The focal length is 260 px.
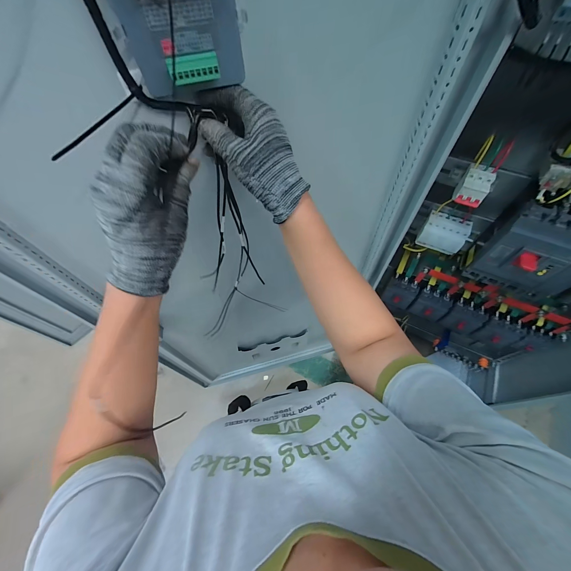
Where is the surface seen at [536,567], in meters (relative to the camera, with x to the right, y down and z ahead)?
(0.134, 0.150, 0.138)

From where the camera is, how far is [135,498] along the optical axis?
223 millimetres

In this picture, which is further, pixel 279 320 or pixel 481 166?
pixel 279 320

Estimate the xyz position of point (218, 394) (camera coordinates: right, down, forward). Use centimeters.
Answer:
(-33.9, 55.5, 131.9)

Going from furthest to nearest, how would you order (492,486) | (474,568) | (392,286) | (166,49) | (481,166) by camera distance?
1. (392,286)
2. (481,166)
3. (166,49)
4. (492,486)
5. (474,568)

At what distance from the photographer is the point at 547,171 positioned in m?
0.50

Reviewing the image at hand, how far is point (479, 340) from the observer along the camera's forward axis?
950 millimetres

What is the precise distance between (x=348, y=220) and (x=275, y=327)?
498 millimetres

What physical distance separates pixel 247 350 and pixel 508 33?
0.93 meters

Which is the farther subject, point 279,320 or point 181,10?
point 279,320

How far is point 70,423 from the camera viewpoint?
0.880 feet

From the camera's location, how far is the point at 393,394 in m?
0.26

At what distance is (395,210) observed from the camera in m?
0.50

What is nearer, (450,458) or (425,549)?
(425,549)

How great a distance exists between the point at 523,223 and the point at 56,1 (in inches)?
31.07

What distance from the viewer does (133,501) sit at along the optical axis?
0.22 meters

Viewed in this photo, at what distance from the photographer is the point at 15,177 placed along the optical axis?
28.9 centimetres

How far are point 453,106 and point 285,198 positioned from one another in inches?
12.25

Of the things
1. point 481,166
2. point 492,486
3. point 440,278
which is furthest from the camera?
point 440,278

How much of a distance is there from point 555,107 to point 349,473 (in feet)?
2.46

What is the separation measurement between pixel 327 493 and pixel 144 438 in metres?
0.24

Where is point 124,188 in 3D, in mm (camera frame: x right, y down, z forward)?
(-118, -71, 191)

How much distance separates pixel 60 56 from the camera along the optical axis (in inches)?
8.93
